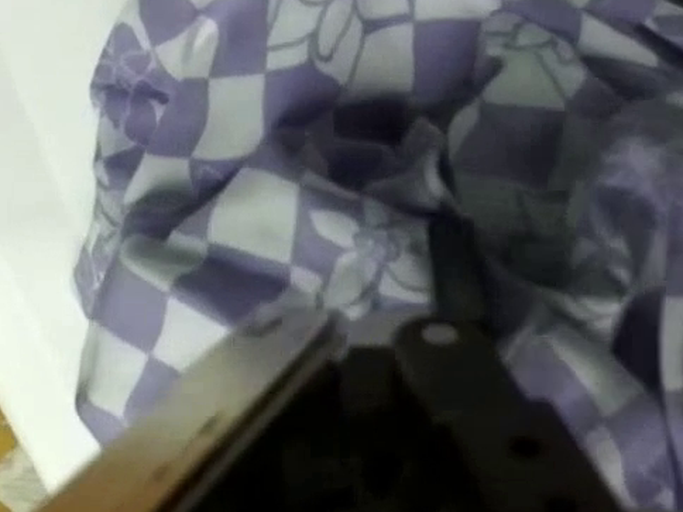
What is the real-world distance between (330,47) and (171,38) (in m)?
0.031

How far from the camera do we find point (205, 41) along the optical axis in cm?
18.3

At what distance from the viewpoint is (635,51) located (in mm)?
161

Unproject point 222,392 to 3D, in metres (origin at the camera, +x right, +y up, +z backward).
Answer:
(-0.013, -0.015, -0.115)

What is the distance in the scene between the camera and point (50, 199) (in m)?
0.239

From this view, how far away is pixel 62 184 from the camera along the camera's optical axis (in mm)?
236

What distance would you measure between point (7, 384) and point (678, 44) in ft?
0.649

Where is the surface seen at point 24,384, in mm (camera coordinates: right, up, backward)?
(-82, -33, -281)

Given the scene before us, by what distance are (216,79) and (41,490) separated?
33.9cm

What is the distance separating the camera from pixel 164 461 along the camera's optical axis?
0.104 m

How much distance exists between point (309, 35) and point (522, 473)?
0.103 meters

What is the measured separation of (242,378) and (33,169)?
0.134m

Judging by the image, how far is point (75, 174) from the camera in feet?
0.766

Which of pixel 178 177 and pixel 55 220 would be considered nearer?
pixel 178 177

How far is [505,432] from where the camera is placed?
0.100 meters

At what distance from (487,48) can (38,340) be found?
15.3 cm

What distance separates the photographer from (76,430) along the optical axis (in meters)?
0.292

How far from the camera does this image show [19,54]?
21.5cm

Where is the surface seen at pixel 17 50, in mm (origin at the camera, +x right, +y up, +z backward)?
(-66, 42, -215)
